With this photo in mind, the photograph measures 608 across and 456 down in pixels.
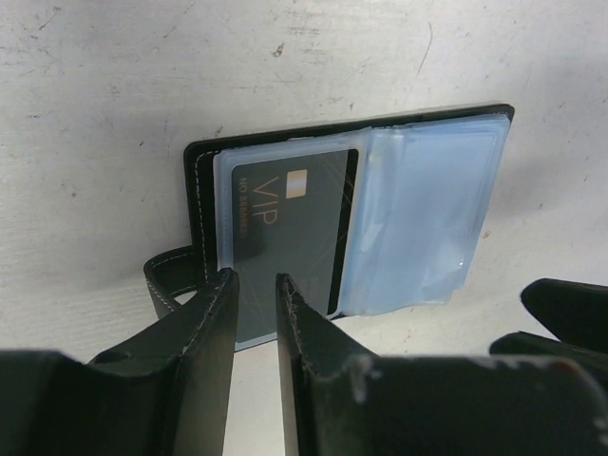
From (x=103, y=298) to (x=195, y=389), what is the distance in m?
0.100

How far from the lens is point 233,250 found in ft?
0.521

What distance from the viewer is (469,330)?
0.299m

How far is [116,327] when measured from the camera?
0.159 m

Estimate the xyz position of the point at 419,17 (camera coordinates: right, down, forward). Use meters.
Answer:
(0.043, -0.080, 0.160)

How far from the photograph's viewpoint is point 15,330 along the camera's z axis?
0.455 feet

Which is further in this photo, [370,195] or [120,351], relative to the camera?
[370,195]

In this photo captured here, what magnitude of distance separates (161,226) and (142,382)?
0.114 metres

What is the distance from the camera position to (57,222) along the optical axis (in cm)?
12.9

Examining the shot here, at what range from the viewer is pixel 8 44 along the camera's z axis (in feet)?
0.335

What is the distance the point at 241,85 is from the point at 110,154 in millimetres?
49

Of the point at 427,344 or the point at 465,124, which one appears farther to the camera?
the point at 427,344

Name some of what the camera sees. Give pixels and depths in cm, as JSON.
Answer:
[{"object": "dark card marked VIP", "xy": [292, 229], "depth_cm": 16.7}]

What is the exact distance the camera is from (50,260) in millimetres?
134

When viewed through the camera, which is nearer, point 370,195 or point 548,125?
point 370,195

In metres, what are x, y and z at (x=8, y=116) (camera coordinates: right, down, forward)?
(-0.084, -0.032, 0.109)

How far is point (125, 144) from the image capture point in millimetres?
129

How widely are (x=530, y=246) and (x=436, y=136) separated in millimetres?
148
